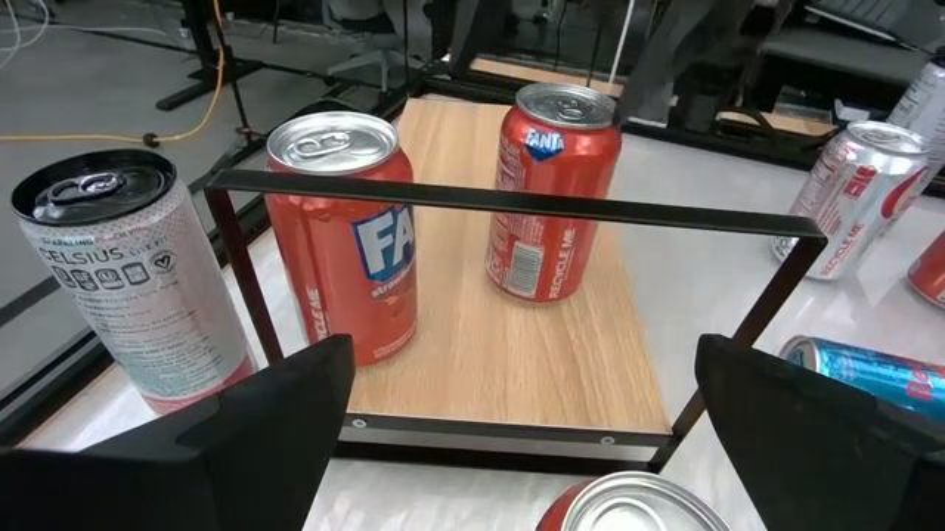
Which side of the red can at pixel <346, 238>, left or right from the camera's view, is farther from the blue can at pixel <904, 381> for a hand to reach in? Answer: Left.
Poking the black-topped can at pixel <104, 205> so it drifts away from the blue can at pixel <904, 381>: left or right side, as the camera sees it? Answer: Right.
Using a camera frame where z increases straight out from the lens, is the z value of the black-topped can at pixel <104, 205> smaller than that of the blue can at pixel <904, 381>? Answer: Yes.
If the red can at pixel <346, 238> and the black-topped can at pixel <104, 205> were packed into a tray keeping their left-to-right order from the photo, which end would the black-topped can at pixel <104, 205> go in, right or left? Answer: Left.
